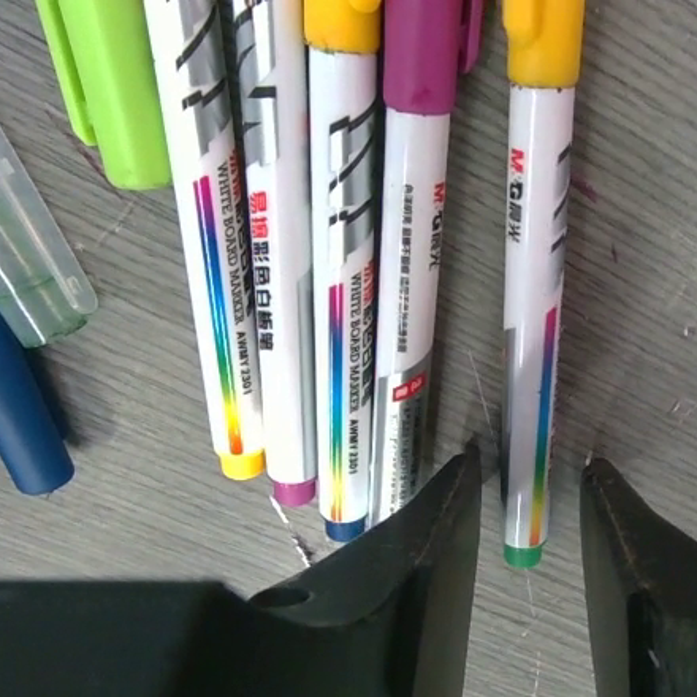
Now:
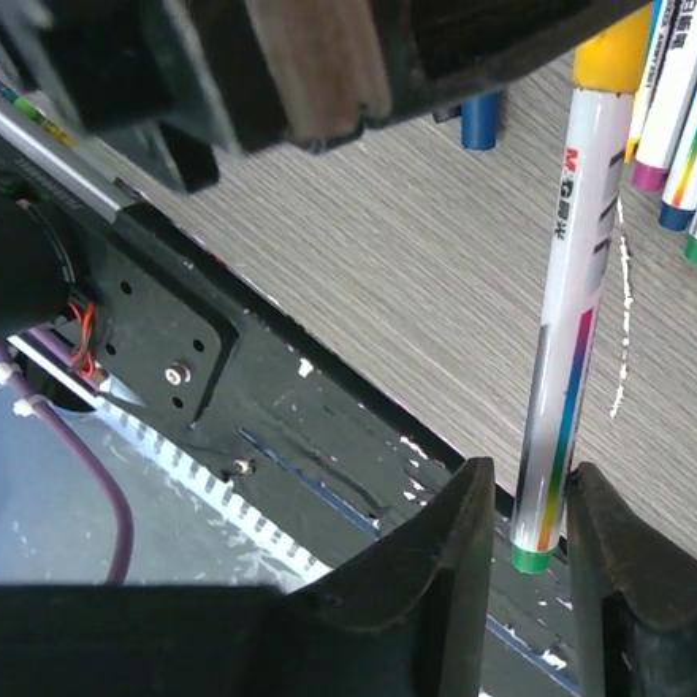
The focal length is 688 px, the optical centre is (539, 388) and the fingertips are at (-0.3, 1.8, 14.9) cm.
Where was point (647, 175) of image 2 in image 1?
[288, 491]
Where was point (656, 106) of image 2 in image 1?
[267, 416]
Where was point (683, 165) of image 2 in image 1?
[330, 478]
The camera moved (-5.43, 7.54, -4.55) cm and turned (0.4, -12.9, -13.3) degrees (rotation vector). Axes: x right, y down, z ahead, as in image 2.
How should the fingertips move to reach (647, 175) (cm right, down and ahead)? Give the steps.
Match in image 1: (288, 491)
Lens distortion: small
Without the rotation = (288, 491) rotated by (-0.4, 12.9, 13.3) degrees = (435, 450)
Shift in y = 450 - 175 = 275 px
Pixels from centre = 450 - 388 = 62 px
Depth = (focal length · move down - pixels from centre · move ahead) / shift = (688 · 7.54 - 62 · (-4.55)) / 275 = (5187.52 - (-282.1)) / 275 = 5469.62 / 275 = 19.9 cm
Right of the camera = (x - centre x) · depth / focal length = (647 - 539) · 19.9 / 688 = 3.1 cm
Down from the camera = (y - centre y) · depth / focal length = (175 - 388) · 19.9 / 688 = -6.2 cm
Offset = (right, down, depth) - fingertips = (3.1, -6.2, 19.9) - (-0.3, 1.8, 14.9) = (3.4, -8.0, 5.0) cm
Between the fingers? no
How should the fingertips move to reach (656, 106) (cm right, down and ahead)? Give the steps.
Match in image 1: (267, 416)
Lens distortion: small
Without the rotation = (267, 416) rotated by (-0.4, 12.9, 13.3) degrees = (433, 377)
Shift in y = 377 - 106 = 271 px
Pixels from centre = 377 - 388 = -11 px
Depth = (focal length · move down - pixels from centre · move ahead) / shift = (688 · 7.54 - (-11) · (-4.55)) / 271 = (5187.52 - 50.05) / 271 = 5137.47 / 271 = 19.0 cm
Right of the camera = (x - centre x) · depth / focal length = (656 - 539) · 19.0 / 688 = 3.2 cm
Down from the camera = (y - centre y) · depth / focal length = (106 - 388) · 19.0 / 688 = -7.8 cm
Offset = (right, down, depth) - fingertips = (3.2, -7.8, 19.0) - (-0.3, 1.8, 14.9) = (3.5, -9.6, 4.1) cm
Between the fingers? no
